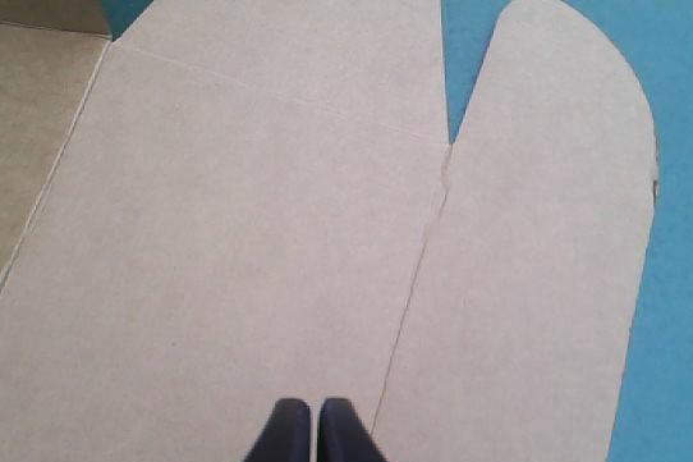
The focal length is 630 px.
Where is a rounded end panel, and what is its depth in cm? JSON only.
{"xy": [551, 256], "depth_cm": 30.0}
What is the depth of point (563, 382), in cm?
28.5
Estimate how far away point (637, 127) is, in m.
0.315
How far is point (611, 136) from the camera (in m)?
0.314
